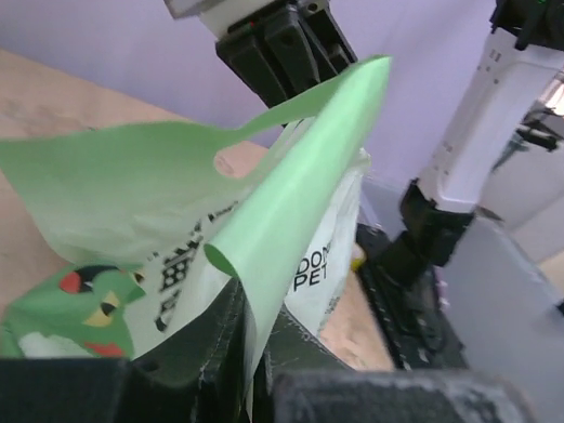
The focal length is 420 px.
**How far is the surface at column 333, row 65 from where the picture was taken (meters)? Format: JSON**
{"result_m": 0.286}

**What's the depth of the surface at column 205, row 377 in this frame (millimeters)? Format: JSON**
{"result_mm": 64}

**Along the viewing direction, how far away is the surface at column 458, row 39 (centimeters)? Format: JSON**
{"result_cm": 70.2}

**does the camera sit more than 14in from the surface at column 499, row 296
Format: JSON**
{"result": true}

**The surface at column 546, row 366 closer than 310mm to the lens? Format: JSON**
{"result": false}

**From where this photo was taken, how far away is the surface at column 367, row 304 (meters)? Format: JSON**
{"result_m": 0.541}

